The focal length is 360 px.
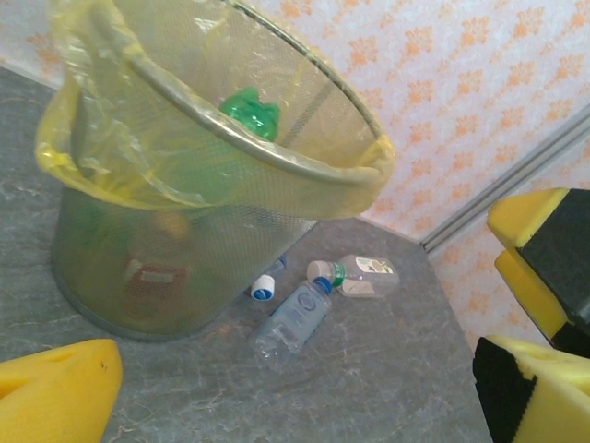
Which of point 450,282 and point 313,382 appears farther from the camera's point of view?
point 450,282

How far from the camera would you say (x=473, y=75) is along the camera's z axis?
0.664 metres

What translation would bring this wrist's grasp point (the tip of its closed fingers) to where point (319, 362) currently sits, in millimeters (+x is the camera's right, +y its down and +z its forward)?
(39, 157, 404)

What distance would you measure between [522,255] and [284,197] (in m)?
0.135

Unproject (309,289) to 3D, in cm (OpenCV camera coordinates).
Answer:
(2.6, 9.2, 49.9)

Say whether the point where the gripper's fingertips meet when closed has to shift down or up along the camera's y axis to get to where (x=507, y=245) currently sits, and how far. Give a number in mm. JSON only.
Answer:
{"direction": "up", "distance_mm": 24}

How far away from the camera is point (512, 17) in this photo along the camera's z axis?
59.8 centimetres

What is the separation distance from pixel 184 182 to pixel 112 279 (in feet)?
0.482

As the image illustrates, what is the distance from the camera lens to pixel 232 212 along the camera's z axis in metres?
0.244

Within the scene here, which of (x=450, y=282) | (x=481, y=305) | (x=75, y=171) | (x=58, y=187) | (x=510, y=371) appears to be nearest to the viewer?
(x=510, y=371)

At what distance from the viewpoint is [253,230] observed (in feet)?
0.866

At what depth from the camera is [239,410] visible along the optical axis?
39.1 cm

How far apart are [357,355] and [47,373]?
0.526 metres

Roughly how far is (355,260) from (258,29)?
0.378m

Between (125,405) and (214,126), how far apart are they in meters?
0.285

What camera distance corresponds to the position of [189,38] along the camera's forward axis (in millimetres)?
364

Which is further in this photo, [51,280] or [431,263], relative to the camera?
[431,263]

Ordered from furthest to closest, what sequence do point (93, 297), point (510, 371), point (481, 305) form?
point (481, 305)
point (93, 297)
point (510, 371)

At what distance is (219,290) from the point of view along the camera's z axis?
1.111 ft

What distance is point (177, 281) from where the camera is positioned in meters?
0.307

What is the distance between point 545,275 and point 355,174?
4.85 inches

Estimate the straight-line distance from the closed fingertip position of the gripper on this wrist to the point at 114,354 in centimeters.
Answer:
4.7

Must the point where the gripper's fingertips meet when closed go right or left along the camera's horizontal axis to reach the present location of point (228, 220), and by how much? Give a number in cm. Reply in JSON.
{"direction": "left", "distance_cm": 4.4}

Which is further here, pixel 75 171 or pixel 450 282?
pixel 450 282

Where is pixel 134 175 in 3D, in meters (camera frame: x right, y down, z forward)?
(-0.094, -0.028, 0.218)

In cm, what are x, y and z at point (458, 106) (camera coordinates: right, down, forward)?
(33.1, -22.8, 70.9)

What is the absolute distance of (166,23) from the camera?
0.339m
